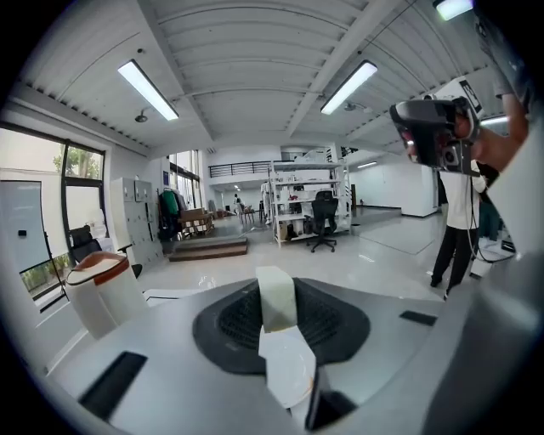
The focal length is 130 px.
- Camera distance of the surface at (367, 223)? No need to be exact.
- 3.81 m
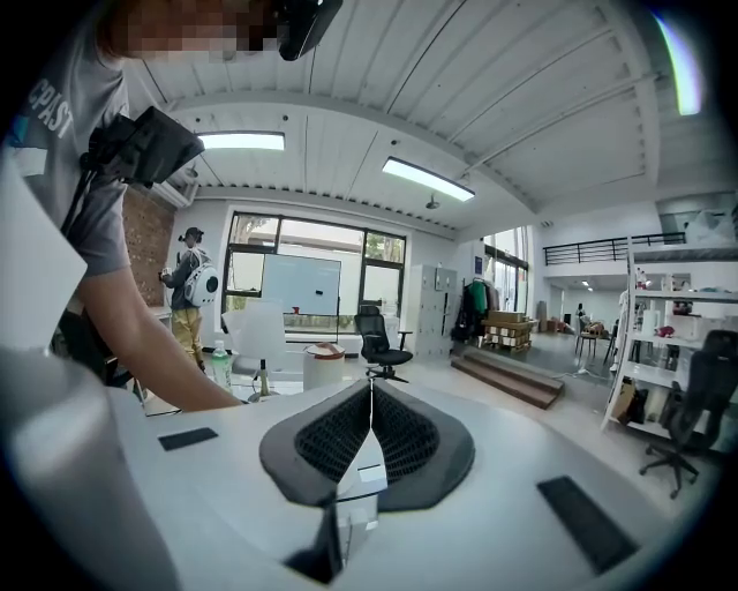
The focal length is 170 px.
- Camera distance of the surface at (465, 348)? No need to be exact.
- 3.39 m
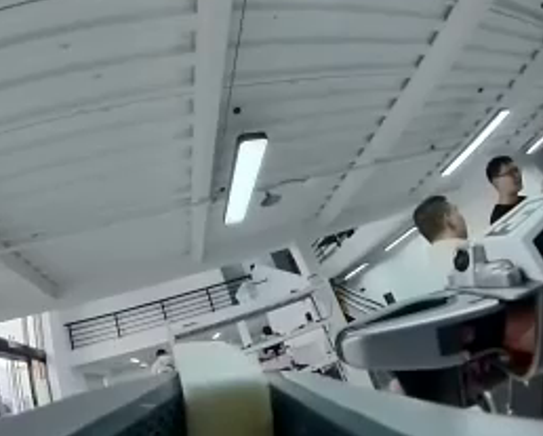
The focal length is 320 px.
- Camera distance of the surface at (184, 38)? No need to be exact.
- 1.58 m
